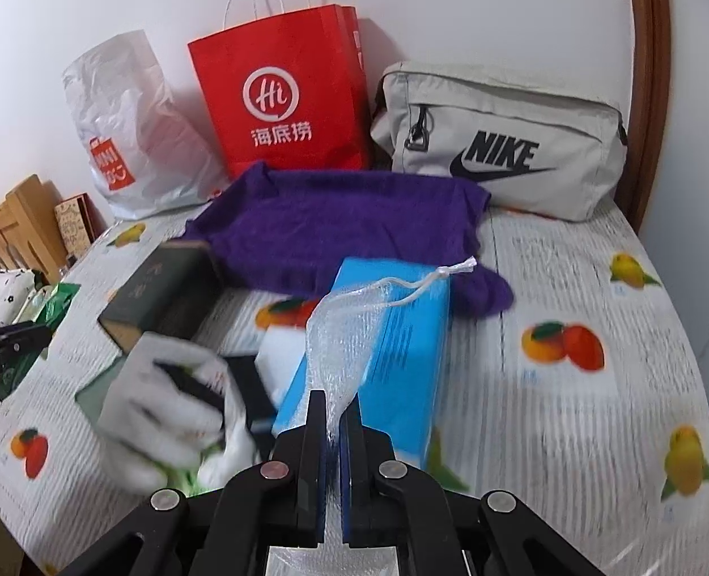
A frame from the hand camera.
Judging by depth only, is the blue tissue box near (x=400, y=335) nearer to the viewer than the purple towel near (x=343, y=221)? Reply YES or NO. YES
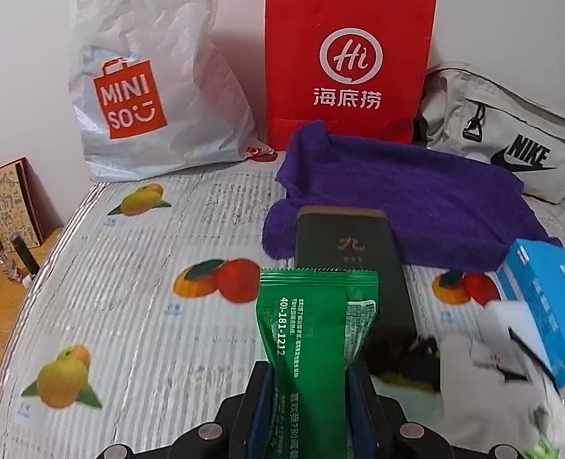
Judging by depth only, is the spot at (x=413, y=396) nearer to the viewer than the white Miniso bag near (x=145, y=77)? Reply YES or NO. YES
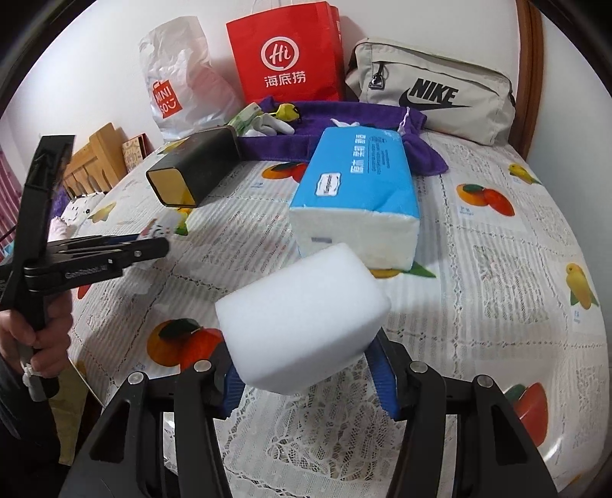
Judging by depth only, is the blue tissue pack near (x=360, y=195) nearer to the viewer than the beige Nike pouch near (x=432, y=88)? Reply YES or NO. YES
